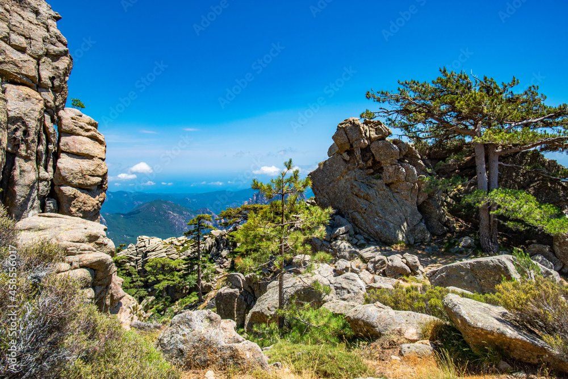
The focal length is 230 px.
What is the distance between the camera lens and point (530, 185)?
19.1 metres

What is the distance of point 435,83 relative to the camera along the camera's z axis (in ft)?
60.5

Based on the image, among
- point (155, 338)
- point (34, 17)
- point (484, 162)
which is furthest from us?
point (484, 162)

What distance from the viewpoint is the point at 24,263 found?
4758mm

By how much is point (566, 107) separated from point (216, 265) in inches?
1224

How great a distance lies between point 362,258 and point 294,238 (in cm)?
959

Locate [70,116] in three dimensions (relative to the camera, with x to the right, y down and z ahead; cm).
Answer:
(-1292, -443, 1415)

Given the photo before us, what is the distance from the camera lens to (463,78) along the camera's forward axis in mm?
18453

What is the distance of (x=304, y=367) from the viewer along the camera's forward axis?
18.1ft

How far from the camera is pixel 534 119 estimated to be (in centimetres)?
1684

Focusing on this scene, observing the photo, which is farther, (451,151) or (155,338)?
(451,151)

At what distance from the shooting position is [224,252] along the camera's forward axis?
1040 inches

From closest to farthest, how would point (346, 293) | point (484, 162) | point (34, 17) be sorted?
point (346, 293) < point (34, 17) < point (484, 162)

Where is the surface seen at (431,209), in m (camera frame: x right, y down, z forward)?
(13.25, 1.78, 20.98)

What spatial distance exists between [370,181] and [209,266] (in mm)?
16114

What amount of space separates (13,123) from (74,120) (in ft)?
12.3

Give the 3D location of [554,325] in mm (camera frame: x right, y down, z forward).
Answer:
(5625, 2827, 4879)

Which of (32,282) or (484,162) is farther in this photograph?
(484,162)

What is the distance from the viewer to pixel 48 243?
6.90 metres

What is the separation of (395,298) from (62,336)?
390 inches

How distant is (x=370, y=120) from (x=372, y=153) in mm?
3243

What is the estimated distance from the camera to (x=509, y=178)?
20188 mm

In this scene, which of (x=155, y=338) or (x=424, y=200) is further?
(x=424, y=200)
